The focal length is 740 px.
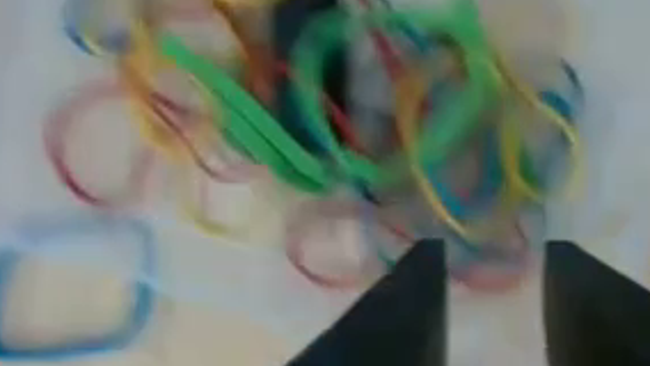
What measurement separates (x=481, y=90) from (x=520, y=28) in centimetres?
4.1

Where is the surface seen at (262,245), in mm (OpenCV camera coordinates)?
(-21, 22, 267)

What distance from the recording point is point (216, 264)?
10.63 inches

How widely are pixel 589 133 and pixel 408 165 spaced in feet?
0.241

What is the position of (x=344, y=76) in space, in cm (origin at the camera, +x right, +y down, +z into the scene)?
(0.7, -3.4, 23.7)

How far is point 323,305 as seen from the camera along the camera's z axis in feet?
0.877

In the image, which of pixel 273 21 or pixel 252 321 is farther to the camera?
pixel 252 321

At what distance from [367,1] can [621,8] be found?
0.091m

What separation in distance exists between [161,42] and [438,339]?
0.200m

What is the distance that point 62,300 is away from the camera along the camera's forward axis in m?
0.276

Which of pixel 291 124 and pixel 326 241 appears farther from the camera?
pixel 326 241

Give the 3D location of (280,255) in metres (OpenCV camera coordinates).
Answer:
(-0.015, 0.025, 0.267)

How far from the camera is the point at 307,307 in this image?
26.8 centimetres

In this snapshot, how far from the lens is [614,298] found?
82 mm

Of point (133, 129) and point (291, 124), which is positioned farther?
point (133, 129)

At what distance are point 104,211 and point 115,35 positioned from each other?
0.205ft

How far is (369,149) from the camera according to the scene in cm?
23.6

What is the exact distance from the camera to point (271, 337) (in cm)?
27.0

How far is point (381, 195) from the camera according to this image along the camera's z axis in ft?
0.835

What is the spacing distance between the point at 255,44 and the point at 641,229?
0.493 feet

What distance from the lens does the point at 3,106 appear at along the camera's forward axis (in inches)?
10.78
